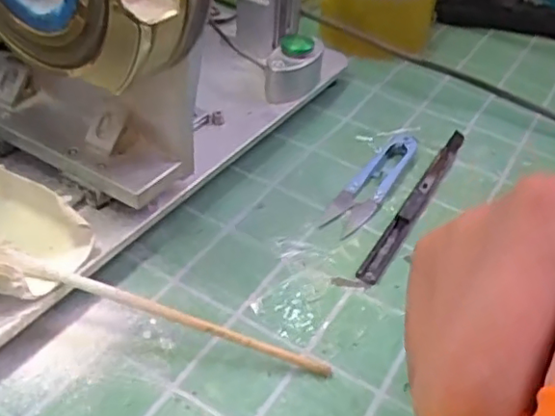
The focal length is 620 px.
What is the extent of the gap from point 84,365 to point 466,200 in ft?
0.801

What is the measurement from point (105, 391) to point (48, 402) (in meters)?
0.022

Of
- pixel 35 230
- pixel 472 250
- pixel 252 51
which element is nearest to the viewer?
pixel 472 250

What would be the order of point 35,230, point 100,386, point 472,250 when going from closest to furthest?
point 472,250, point 100,386, point 35,230

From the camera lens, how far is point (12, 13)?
0.856ft

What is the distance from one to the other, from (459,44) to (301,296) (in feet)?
1.101

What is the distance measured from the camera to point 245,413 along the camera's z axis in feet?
0.857

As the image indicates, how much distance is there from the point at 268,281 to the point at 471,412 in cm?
19.5

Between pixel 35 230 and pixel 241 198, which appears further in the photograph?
pixel 241 198

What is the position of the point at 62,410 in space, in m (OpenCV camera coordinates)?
(-0.088, 0.083, 0.256)

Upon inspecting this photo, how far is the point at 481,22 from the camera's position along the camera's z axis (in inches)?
23.19

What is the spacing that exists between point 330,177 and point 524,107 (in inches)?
7.04

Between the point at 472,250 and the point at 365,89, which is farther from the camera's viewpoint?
the point at 365,89

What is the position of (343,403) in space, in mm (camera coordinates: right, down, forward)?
(29, 85, 268)

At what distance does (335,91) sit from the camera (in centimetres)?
45.7

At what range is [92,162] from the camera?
12.31 inches

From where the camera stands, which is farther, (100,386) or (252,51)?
(252,51)

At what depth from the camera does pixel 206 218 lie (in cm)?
35.0

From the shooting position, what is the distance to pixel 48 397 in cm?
26.0

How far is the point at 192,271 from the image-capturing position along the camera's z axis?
32.0 cm

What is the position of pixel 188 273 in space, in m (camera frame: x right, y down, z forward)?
(-0.045, 0.033, 0.318)

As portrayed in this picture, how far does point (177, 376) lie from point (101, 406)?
34mm

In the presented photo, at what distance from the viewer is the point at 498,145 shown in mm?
429
